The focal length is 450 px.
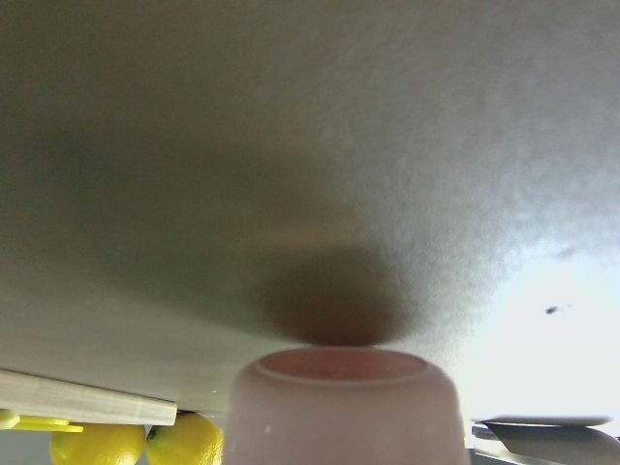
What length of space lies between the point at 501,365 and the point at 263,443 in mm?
105

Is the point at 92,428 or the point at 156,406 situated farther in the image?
the point at 92,428

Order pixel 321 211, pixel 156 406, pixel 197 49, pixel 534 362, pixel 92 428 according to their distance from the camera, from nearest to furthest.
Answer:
pixel 197 49 → pixel 321 211 → pixel 534 362 → pixel 156 406 → pixel 92 428

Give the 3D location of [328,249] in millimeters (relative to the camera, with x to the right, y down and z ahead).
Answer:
(3, 3, 74)

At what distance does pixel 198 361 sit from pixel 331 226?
5.26 inches

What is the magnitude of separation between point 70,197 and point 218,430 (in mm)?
462

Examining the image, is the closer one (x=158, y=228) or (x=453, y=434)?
(x=158, y=228)

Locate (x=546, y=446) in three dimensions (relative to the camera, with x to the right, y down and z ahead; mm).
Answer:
(213, 194, 402)

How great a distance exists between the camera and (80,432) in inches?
14.65

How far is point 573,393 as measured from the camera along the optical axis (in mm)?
226

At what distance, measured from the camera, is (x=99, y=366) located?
20.0cm

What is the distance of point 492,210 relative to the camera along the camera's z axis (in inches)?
2.39

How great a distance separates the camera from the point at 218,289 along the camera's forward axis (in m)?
0.10

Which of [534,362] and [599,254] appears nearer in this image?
[599,254]

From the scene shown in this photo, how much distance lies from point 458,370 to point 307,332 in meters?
0.08

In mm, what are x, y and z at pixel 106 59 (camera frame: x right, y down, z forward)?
(-18, -15, 39)

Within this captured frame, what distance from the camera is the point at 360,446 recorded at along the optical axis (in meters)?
0.09

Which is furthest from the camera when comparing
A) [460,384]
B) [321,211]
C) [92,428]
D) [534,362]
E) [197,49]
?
[92,428]

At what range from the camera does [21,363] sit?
20.1 cm

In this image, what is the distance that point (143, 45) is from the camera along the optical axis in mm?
37

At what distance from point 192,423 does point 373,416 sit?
0.40 meters

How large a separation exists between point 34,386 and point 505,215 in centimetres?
26.0

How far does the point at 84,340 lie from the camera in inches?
5.88
